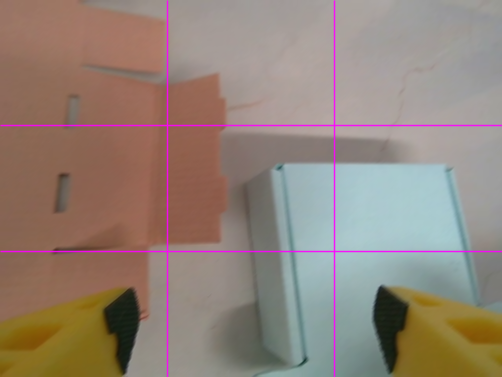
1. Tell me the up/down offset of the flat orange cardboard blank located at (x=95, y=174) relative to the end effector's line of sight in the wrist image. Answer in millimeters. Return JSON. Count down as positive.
{"down_mm": -7}
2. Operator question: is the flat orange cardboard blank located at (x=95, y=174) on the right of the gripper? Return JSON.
{"answer": false}
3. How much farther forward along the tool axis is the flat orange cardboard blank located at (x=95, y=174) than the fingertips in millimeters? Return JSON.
{"answer_mm": 83}
